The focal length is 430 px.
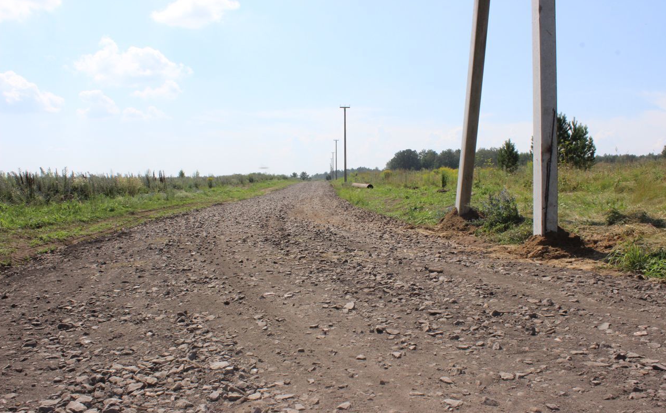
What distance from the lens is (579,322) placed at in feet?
13.5

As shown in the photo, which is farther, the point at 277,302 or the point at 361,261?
the point at 361,261

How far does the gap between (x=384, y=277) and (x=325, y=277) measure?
86 centimetres

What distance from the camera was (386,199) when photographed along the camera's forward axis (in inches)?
815

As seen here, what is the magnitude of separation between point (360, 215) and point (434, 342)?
11.6 m

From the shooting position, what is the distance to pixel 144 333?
14.3ft

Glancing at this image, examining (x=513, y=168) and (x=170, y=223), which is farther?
(x=513, y=168)

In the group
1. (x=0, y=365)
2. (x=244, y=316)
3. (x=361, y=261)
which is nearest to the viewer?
(x=0, y=365)

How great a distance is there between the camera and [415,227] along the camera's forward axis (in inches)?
455

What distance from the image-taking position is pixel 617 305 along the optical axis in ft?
14.9

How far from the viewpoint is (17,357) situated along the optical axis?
12.7 feet

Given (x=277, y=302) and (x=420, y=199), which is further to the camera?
(x=420, y=199)

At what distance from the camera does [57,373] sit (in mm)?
3561

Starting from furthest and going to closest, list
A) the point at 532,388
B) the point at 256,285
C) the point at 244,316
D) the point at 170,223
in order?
the point at 170,223 → the point at 256,285 → the point at 244,316 → the point at 532,388

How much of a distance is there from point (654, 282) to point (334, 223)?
8932 millimetres

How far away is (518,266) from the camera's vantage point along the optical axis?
21.6ft

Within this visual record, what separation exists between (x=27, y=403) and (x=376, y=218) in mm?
11612

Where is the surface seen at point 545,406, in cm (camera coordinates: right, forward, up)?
(136, 277, -129)

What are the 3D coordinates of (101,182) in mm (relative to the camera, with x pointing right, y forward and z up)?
(-12367, 23023, 1268)

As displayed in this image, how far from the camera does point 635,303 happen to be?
4541 millimetres

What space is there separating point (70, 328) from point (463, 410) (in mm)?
4025

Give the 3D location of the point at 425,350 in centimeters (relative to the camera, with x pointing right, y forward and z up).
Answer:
(80, 373, -125)

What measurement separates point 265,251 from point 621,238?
20.4ft
